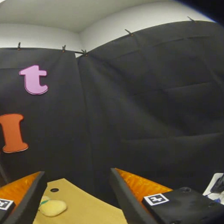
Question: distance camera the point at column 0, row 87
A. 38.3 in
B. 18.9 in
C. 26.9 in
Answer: C

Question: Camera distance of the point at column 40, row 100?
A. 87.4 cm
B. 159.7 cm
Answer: A

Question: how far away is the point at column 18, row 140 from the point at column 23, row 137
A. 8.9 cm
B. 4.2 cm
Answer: B

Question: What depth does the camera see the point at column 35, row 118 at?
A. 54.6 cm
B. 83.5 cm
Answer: B

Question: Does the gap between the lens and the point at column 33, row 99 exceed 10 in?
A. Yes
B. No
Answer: A

